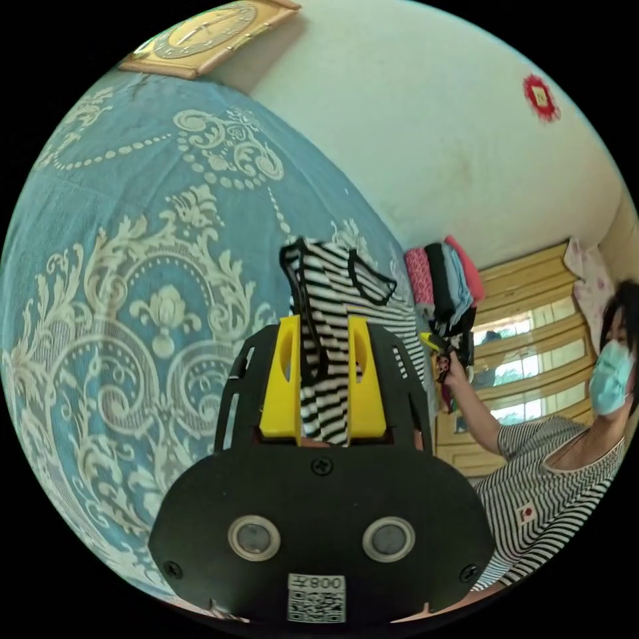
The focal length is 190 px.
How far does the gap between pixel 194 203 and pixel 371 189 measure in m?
0.733

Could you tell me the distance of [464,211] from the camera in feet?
2.291

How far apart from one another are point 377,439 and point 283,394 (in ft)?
0.136

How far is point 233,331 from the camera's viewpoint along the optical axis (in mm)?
160

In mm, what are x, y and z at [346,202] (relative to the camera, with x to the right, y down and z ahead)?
(68, -346, 462)

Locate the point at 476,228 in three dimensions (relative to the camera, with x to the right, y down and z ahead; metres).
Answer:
(0.926, -0.576, 0.804)

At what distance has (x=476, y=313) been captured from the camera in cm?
120.6

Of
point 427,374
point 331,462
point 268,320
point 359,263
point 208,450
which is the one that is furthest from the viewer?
point 427,374

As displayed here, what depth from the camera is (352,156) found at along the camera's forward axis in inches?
19.46

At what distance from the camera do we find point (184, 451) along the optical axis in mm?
97

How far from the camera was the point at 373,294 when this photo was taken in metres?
0.422

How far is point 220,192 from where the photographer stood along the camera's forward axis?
170 mm

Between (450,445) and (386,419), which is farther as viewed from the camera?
(450,445)

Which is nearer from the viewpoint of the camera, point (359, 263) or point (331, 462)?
point (331, 462)

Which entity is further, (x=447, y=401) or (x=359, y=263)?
(x=447, y=401)

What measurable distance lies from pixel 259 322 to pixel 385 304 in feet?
1.221

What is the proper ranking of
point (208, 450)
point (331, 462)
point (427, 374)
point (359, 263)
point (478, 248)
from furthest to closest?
point (478, 248) → point (427, 374) → point (359, 263) → point (208, 450) → point (331, 462)

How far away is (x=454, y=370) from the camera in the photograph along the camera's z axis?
0.500 meters

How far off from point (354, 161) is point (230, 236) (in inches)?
24.85

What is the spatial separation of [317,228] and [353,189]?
40.0 cm

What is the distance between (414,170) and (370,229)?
355mm

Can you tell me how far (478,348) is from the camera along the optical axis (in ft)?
3.895

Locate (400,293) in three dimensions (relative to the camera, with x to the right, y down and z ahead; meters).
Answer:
(0.286, -0.114, 0.646)
